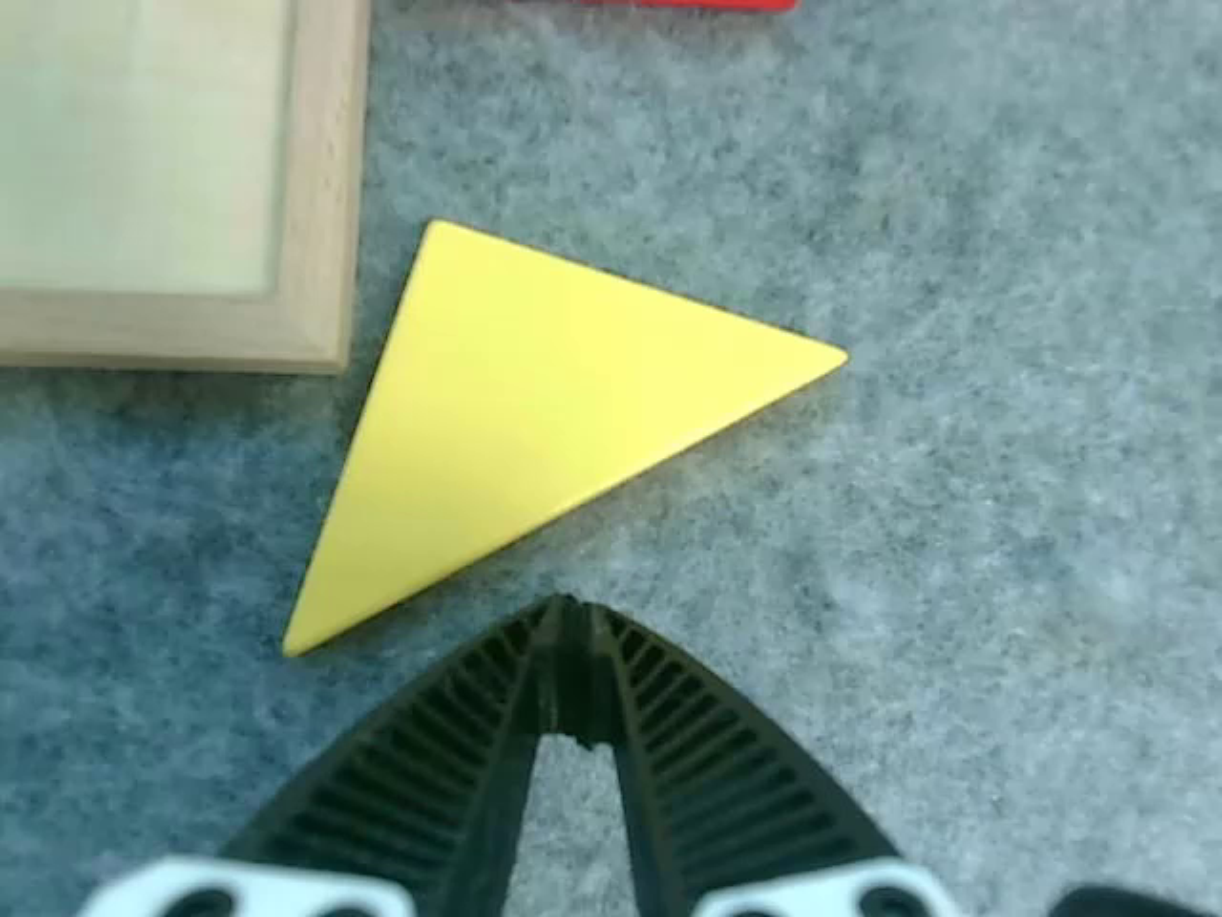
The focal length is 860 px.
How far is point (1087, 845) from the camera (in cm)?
13.7
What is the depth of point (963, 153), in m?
0.151
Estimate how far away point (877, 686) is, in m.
0.137
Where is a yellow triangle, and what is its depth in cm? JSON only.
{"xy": [541, 377], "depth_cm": 12.8}
